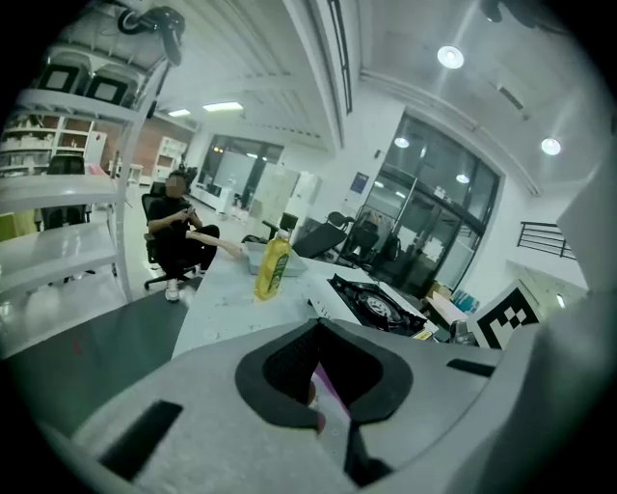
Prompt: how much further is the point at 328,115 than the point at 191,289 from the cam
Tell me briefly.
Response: My estimate is 74 cm.

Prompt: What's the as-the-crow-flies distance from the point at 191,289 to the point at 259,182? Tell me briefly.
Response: It comes to 285 cm.

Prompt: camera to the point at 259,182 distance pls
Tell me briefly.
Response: I'd say 312 cm.

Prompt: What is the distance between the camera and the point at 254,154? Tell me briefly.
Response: Close to 372 cm.

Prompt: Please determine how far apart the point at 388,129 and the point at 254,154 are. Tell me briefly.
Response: Estimated: 373 cm.

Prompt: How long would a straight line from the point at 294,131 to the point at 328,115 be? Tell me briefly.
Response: Close to 179 cm.

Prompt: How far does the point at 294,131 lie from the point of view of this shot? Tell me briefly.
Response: It's about 308 cm away.

